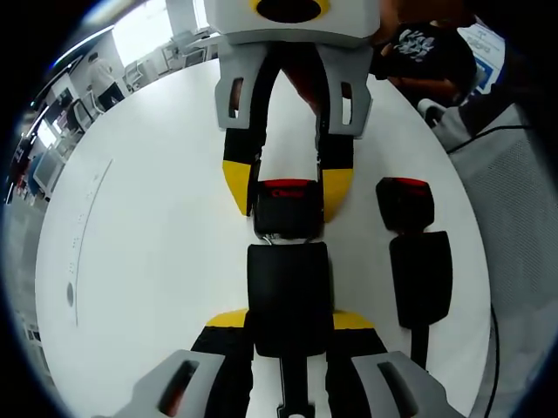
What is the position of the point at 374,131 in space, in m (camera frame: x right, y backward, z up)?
(0.112, -0.198, 0.116)

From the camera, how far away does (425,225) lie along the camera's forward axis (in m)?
0.127

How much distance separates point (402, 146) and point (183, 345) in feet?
1.033

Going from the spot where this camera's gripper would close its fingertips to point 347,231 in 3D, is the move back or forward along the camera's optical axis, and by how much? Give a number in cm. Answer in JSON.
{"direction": "forward", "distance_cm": 3.1}

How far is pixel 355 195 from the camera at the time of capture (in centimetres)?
16.0

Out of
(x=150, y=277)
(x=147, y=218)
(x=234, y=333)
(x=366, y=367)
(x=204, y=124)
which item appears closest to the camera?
(x=366, y=367)

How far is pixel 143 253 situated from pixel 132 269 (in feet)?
0.073

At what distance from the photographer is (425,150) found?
0.190 meters

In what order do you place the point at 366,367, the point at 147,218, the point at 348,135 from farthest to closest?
the point at 147,218 > the point at 348,135 > the point at 366,367

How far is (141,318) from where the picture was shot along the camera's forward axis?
11.5cm

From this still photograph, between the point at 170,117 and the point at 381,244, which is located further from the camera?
the point at 170,117

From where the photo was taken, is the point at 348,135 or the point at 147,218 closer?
the point at 348,135

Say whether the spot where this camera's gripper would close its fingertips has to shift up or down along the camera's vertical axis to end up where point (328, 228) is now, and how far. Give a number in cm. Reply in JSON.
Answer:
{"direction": "up", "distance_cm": 5.3}

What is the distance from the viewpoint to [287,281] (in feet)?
0.338

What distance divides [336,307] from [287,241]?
6.2cm

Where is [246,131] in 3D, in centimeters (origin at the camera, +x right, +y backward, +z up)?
(-2.6, -10.5, 5.7)

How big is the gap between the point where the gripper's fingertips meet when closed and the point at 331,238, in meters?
0.063

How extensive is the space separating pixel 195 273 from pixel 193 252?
1.7cm

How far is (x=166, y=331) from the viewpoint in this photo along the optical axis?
11.3 centimetres

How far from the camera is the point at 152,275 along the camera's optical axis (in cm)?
13.2

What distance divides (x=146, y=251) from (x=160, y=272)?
29 millimetres

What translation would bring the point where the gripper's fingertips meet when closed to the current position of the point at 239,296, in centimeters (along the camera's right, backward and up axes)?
(-3.9, -1.2, 0.2)

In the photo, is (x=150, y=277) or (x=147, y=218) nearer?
(x=150, y=277)

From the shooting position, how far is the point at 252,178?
0.126m

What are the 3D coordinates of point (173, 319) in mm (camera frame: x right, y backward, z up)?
(-96, -118, -82)

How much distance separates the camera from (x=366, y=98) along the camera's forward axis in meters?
0.085

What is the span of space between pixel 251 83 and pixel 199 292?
153 millimetres
